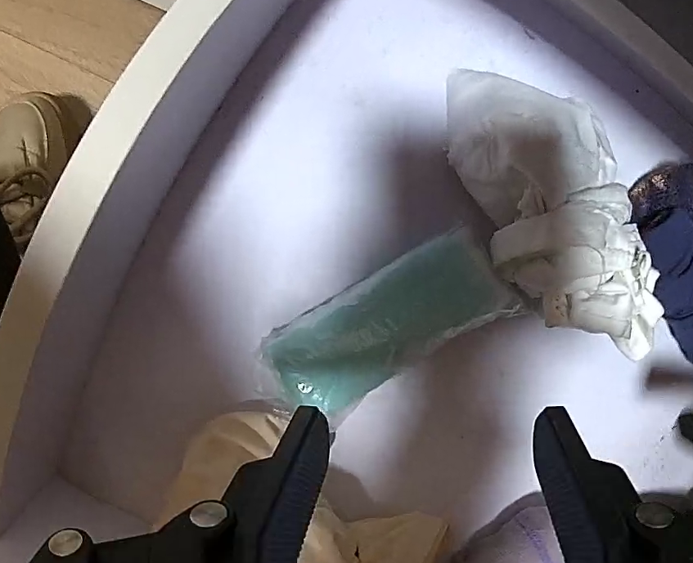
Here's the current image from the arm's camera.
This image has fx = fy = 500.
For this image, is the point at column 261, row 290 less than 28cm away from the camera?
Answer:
yep
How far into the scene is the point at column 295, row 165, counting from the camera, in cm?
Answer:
about 19.0cm
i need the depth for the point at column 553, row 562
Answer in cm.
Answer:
about 18.9cm
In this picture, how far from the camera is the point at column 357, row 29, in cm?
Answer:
about 19.3cm
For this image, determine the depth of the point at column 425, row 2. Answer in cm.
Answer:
about 19.8cm
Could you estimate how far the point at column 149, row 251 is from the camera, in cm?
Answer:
about 18.1cm
